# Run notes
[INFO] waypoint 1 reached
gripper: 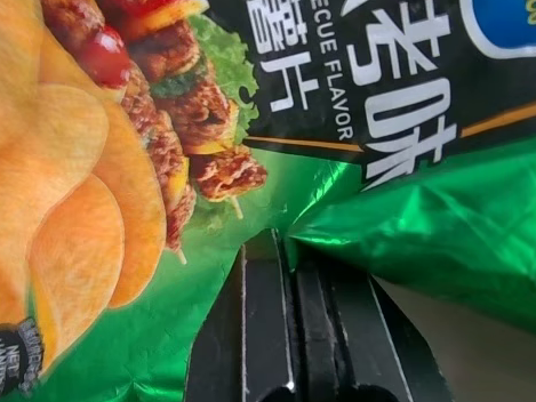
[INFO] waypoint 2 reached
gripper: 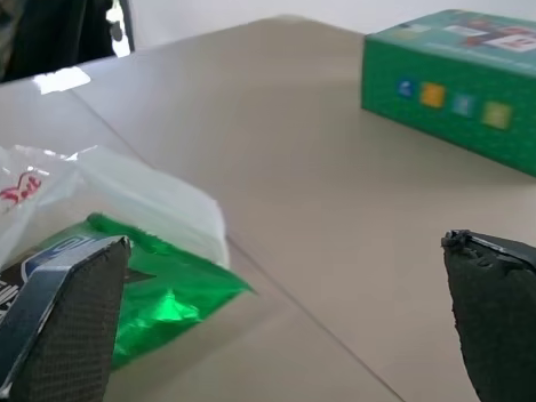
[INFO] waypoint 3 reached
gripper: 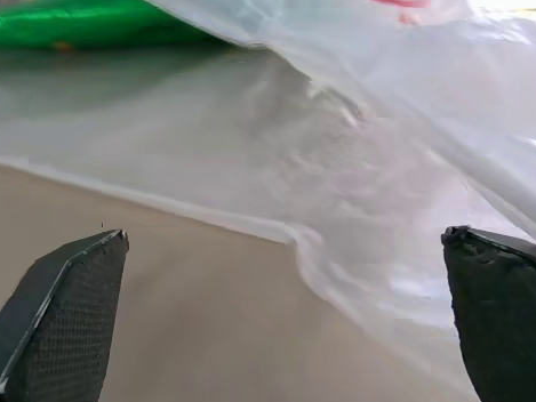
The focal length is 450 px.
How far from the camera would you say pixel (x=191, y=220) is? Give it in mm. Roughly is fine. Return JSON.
{"estimate_mm": 146}

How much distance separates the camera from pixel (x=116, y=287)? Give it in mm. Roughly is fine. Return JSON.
{"estimate_mm": 91}

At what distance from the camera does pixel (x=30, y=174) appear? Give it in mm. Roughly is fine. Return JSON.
{"estimate_mm": 141}

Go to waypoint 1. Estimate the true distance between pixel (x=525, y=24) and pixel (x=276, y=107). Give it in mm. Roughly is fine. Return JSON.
{"estimate_mm": 44}

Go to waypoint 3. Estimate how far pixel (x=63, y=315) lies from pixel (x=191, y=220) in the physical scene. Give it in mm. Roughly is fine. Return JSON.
{"estimate_mm": 82}

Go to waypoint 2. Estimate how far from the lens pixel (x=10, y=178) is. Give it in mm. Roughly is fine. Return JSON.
{"estimate_mm": 221}

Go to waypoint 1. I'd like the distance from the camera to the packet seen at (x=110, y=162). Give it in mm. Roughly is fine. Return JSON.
{"estimate_mm": 107}

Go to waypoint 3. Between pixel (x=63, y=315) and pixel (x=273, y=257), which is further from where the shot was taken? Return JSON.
{"estimate": "pixel (x=273, y=257)"}

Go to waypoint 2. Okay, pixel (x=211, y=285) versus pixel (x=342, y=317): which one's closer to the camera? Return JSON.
{"estimate": "pixel (x=211, y=285)"}

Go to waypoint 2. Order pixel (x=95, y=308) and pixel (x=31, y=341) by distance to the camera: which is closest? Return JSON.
{"estimate": "pixel (x=31, y=341)"}

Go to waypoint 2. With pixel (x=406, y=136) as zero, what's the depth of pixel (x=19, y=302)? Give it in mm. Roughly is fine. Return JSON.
{"estimate_mm": -329}

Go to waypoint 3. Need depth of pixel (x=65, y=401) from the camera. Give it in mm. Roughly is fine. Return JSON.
{"estimate_mm": 65}

